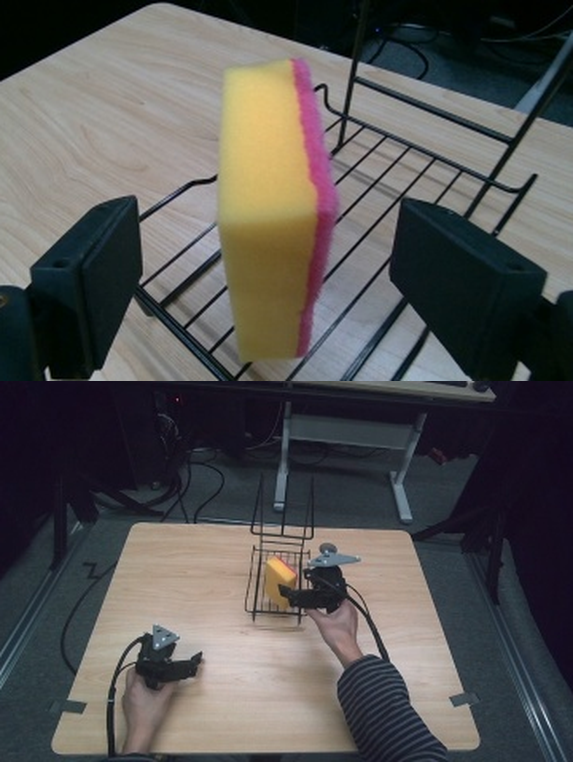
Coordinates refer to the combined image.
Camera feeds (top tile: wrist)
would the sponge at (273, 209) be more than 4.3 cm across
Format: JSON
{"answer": false}

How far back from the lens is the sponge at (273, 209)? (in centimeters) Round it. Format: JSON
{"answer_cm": 9}

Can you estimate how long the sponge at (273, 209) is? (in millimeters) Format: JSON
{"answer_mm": 119}

